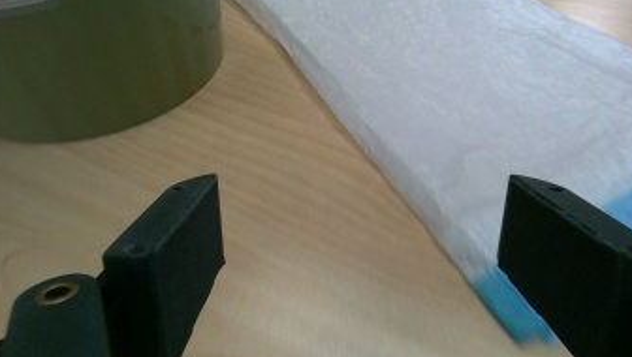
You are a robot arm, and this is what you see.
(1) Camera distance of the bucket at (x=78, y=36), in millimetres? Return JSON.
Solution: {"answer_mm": 180}
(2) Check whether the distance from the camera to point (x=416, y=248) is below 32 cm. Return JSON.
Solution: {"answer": true}
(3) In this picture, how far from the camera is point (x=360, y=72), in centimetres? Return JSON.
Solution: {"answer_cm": 26.0}
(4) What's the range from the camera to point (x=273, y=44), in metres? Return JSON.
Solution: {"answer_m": 0.285}
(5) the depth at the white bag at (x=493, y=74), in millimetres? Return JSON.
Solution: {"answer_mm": 257}
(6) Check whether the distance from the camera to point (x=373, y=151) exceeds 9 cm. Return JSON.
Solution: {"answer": true}
